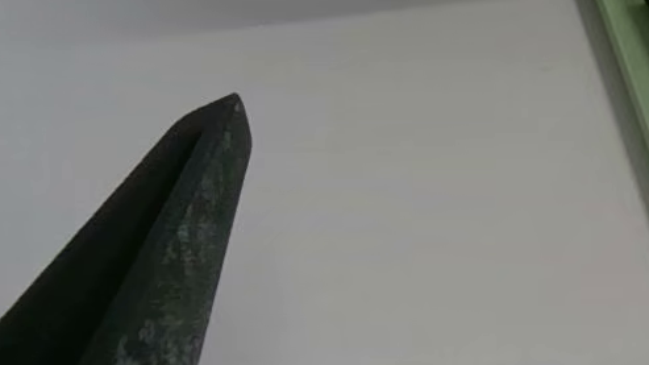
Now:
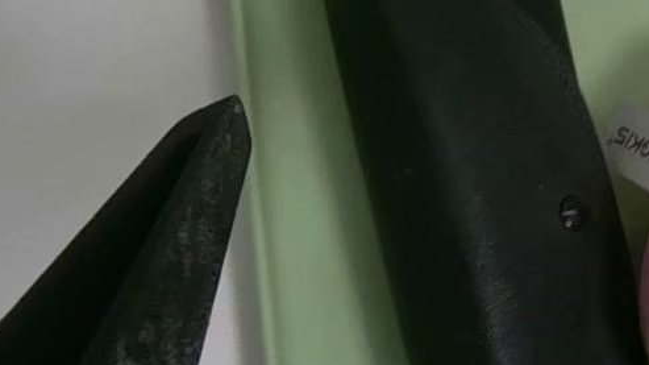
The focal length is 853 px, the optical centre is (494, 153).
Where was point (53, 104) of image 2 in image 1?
[514, 86]
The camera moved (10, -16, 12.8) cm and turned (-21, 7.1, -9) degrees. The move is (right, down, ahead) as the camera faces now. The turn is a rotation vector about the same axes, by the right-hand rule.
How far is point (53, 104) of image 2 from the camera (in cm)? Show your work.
Same point in image 1: (514, 86)
Lens distortion: small
With the camera's turn undone = (514, 86) rotated by (21, -7.1, 9) degrees = (442, -258)
Disparity in x = 442 - 53 = 389 px
Pixels from centre = 442 - 494 = -52 px
Depth = (focal length × move right - pixels from centre × move ahead) / disparity = (853 × 10 - (-52) × 12.8) / 389 = (8530 - (-665.6)) / 389 = 9195.6 / 389 = 23.6 cm
